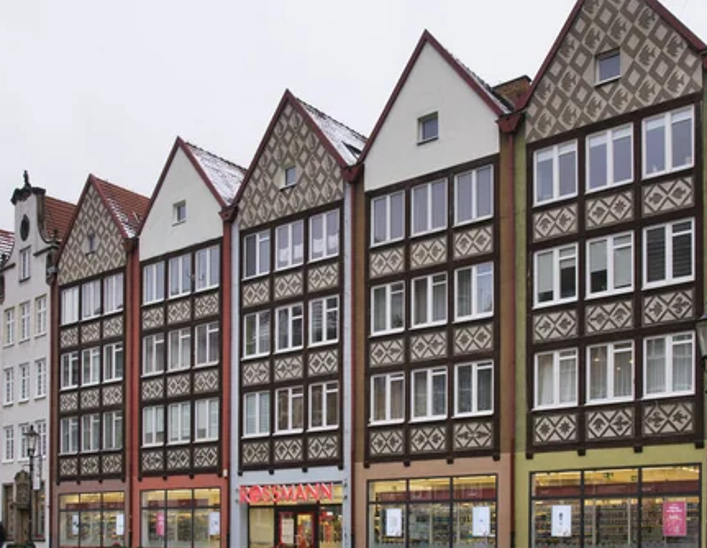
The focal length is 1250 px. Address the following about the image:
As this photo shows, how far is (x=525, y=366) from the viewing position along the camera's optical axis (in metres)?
34.4

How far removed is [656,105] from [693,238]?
365 cm

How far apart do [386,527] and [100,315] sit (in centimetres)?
1840

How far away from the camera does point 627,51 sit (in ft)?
108

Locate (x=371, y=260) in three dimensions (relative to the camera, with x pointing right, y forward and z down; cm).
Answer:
(57, 3930, -44)

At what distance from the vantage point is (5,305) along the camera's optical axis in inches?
2332

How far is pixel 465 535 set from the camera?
3565 centimetres

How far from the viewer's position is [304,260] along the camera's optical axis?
41742 mm

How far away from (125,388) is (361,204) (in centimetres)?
1475

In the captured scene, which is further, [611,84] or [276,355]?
[276,355]

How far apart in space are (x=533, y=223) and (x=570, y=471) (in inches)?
270

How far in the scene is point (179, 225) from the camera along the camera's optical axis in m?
47.5

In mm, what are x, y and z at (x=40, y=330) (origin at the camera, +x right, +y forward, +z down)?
(-14016, 55872, 2532)

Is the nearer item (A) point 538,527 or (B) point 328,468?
(A) point 538,527

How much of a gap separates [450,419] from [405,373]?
7.51 feet

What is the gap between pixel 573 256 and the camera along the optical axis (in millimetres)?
33672

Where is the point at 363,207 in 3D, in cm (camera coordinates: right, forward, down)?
(31, 3981, -211)

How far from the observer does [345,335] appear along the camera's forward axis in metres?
39.8

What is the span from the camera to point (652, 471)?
3131cm

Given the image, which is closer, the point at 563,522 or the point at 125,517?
the point at 563,522

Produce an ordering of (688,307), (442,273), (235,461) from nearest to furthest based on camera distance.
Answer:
(688,307), (442,273), (235,461)

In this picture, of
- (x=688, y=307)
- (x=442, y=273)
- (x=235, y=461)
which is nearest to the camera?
(x=688, y=307)

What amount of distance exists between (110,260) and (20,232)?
951 centimetres
